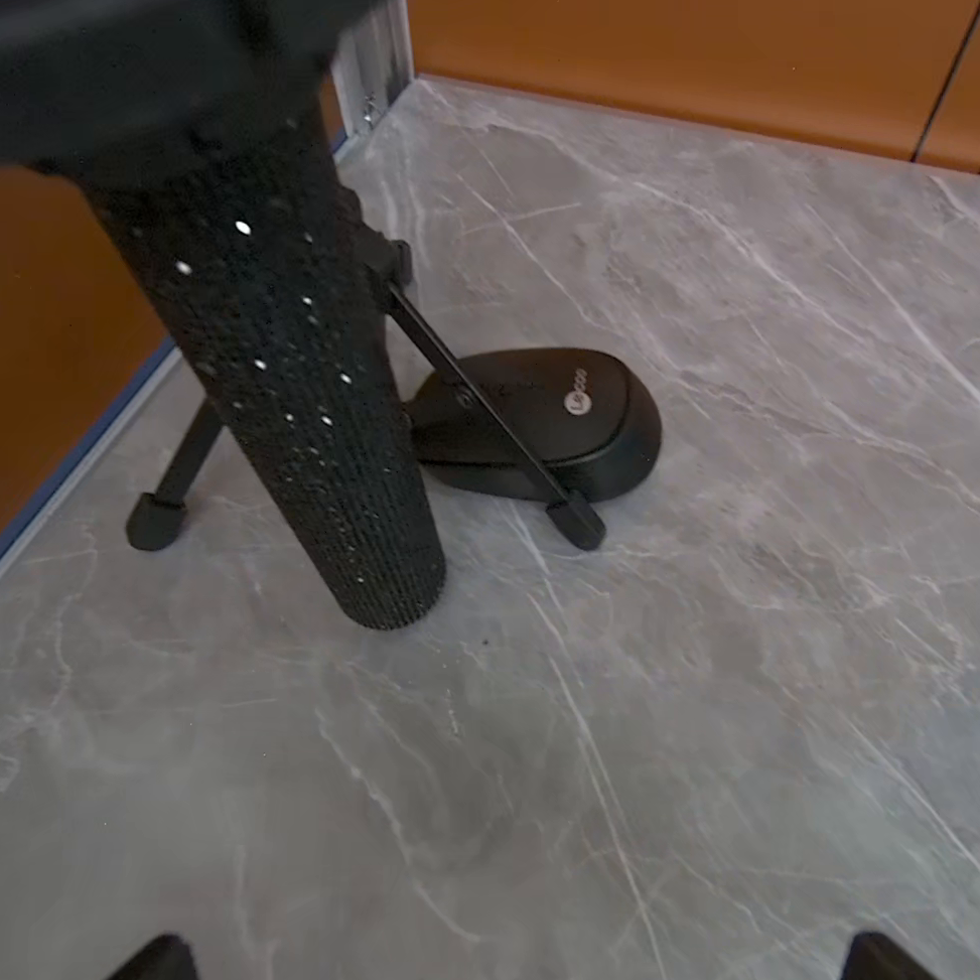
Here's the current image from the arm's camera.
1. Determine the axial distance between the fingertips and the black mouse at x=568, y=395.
Estimated 18.6 centimeters.
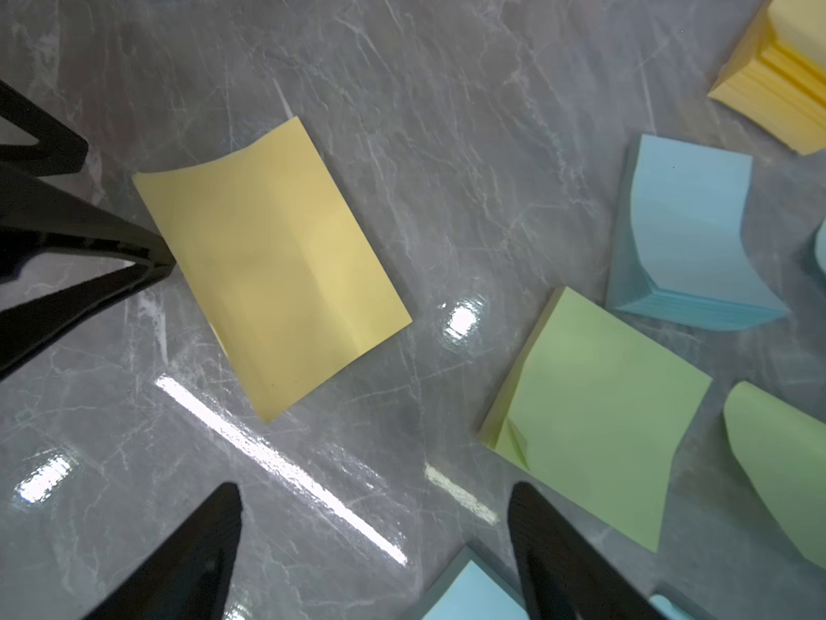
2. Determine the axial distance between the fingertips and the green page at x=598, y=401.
Estimated 5.8 centimeters.
